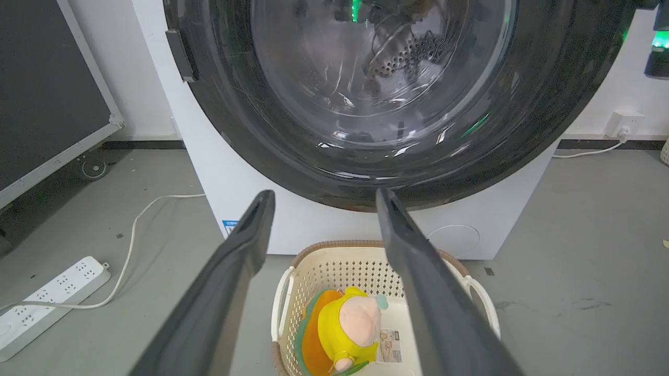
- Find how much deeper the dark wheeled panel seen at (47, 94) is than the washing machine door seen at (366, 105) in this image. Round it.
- Around 33 centimetres deeper.
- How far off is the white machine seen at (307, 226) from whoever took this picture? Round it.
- It's roughly 53 centimetres from the lens.
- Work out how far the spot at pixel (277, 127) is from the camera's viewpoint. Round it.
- 37 centimetres from the camera.
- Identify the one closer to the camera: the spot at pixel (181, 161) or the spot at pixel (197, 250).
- The spot at pixel (197, 250) is the nearer one.
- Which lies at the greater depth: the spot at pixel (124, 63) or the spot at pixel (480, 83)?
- The spot at pixel (124, 63), I'd say.
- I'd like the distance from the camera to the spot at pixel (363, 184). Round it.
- I'd estimate 40 centimetres.
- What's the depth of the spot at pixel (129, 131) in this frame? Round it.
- Estimated at 108 centimetres.
